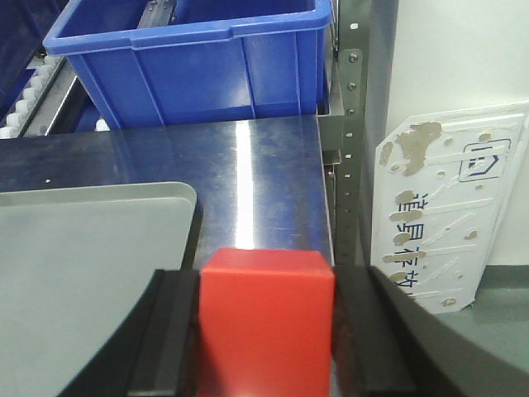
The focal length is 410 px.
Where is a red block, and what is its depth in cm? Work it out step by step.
Pixel: (265, 312)
Edges: (200, 322), (330, 323)
Size in the image = √((330 - 200)² + (323 - 322)²) = 130 px
True size ≈ 3.2 cm
Distance = focal length · true size / size in the image = 410 · 3.2 / 130 = 10.1 cm
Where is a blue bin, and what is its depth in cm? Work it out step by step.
Pixel: (234, 59)
Edges: (71, 64), (323, 64)
Size in the image = 323 - 71 = 252 px
True size ≈ 31.4 cm
Distance = focal length · true size / size in the image = 410 · 31.4 / 252 = 51.1 cm
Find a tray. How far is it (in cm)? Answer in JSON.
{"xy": [81, 248], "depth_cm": 42.5}
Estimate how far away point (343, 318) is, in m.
0.096
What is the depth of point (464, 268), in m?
1.092
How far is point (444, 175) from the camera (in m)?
0.890
